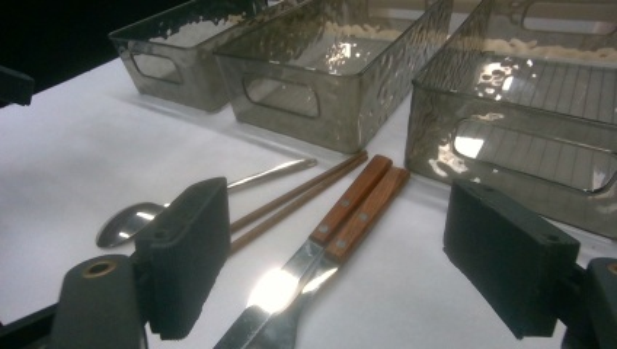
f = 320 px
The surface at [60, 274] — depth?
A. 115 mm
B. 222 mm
B
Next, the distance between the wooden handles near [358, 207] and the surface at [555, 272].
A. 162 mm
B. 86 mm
A
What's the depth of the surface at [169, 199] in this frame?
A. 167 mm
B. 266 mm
B
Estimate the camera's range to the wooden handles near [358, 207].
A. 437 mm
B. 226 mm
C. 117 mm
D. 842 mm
B
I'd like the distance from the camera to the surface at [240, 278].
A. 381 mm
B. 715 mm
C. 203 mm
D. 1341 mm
C
